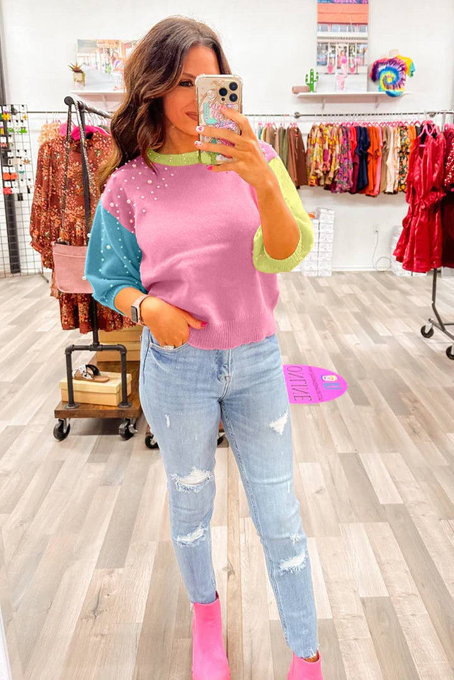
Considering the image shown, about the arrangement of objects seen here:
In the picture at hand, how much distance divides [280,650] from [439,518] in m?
0.83

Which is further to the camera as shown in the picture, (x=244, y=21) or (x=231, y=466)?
(x=244, y=21)

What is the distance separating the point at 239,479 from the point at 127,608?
786 millimetres

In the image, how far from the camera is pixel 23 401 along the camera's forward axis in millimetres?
3176

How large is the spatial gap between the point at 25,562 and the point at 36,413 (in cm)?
123

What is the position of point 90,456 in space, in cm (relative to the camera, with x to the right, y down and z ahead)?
(-58, 50, 259)

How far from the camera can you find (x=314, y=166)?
6145mm

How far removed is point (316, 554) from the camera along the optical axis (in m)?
1.90

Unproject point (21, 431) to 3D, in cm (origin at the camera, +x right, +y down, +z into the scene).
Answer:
(-96, 43, 282)

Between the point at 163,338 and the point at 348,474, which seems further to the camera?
the point at 348,474

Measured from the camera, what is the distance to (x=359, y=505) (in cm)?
217

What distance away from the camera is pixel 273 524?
48.1 inches

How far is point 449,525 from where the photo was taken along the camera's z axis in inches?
80.3

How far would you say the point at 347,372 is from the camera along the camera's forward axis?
3.55 m

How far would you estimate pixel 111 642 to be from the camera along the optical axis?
1561 millimetres

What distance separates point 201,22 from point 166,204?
0.33 metres

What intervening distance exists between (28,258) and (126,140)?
598 centimetres

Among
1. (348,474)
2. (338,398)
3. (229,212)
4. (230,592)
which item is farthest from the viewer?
(338,398)

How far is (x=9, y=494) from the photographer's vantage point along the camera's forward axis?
2.27 meters

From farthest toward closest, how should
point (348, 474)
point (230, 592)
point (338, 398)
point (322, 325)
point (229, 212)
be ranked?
point (322, 325) > point (338, 398) > point (348, 474) > point (230, 592) > point (229, 212)

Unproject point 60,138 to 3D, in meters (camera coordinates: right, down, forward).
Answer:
(-0.77, -0.94, 2.81)

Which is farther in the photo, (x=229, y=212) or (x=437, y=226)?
(x=437, y=226)

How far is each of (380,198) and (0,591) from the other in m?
6.48
